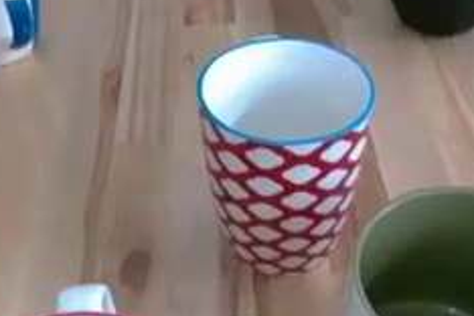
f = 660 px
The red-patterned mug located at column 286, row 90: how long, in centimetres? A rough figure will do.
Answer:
12 cm
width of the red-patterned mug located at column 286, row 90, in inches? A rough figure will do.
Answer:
3 in
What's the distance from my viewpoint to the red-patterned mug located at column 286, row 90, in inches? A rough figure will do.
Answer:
14 in
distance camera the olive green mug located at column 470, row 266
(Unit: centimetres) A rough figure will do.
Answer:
32 cm
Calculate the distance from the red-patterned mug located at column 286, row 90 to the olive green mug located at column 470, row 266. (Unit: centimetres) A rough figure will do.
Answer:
13 cm
